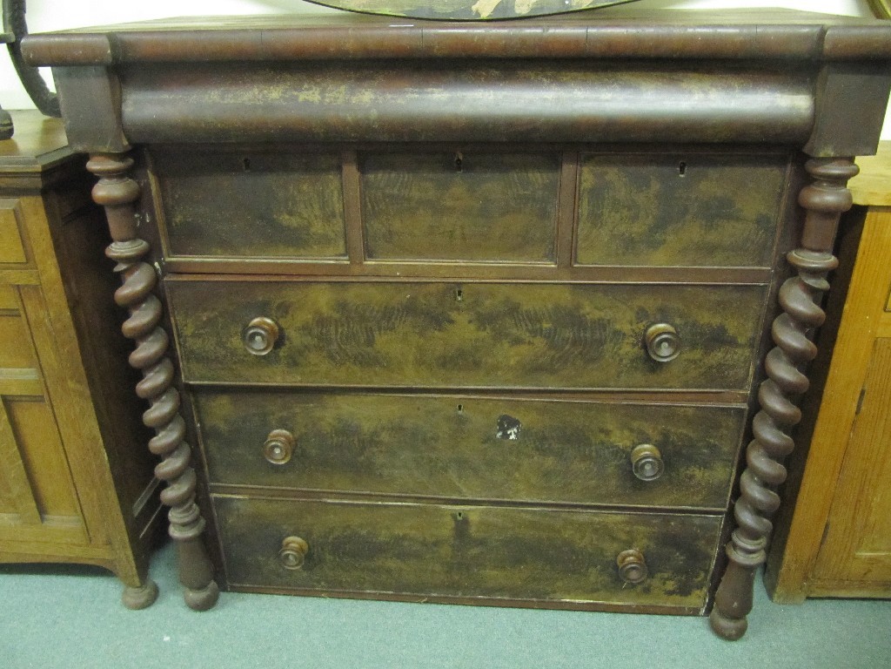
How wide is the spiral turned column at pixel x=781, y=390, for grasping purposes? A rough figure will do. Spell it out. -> Seven centimetres
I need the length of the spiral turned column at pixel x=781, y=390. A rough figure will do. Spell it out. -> Eighty-three centimetres
